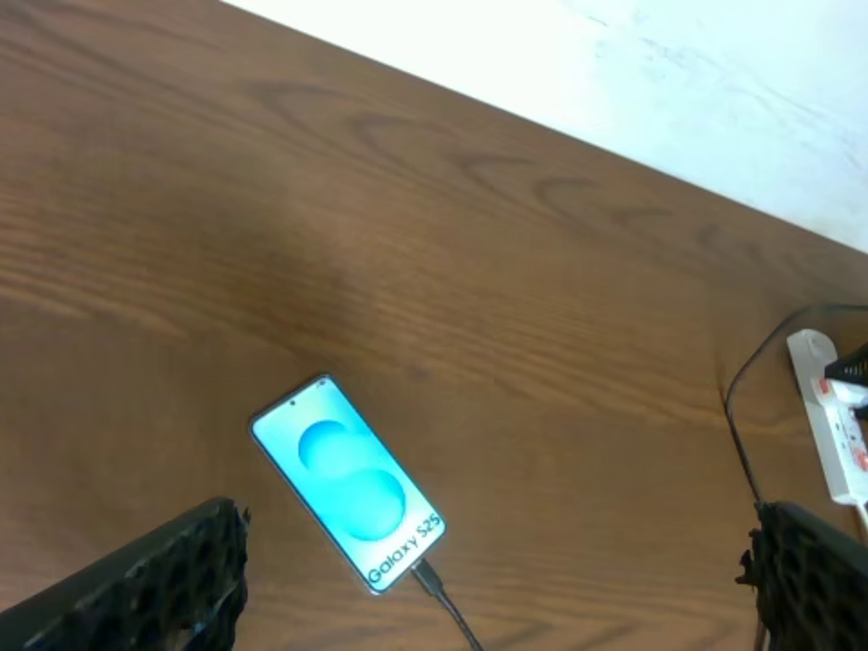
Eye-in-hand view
[request] Where is the phone @ (346,478) left-right relative to the gripper fingers, and how far?
A: left by 105 mm B: right by 105 mm
[reply] A
[request] Range to the phone @ (346,478)?
A: 824 mm B: 407 mm
[reply] B
